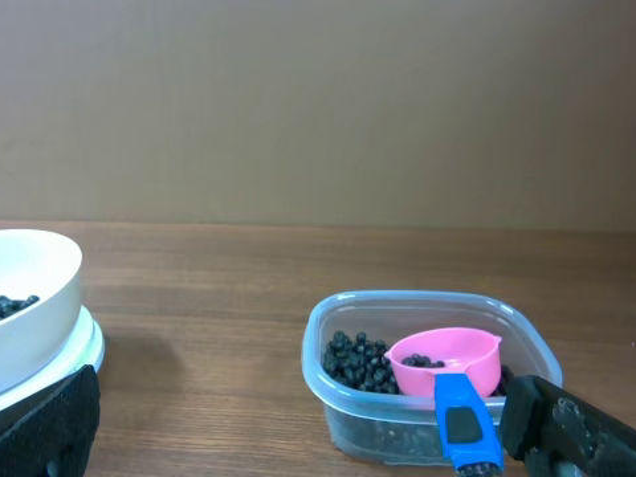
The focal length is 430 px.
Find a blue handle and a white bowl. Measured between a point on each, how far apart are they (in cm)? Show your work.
Blue handle: pixel (464, 419), depth: about 20.5 cm
White bowl: pixel (16, 264), depth: about 37.4 cm
Gap across the image: about 33.7 cm
Depth gap = 37.4 - 20.5 = 16.9 cm
Total distance = sqrt(gap across the image^2 + depth gap^2) = sqrt(33.7^2 + 16.9^2) = 37.7 cm
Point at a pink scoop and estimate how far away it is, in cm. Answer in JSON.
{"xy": [461, 346], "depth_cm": 32.1}
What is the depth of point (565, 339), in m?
0.401
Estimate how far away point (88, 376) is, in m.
0.090
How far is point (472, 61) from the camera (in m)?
0.531
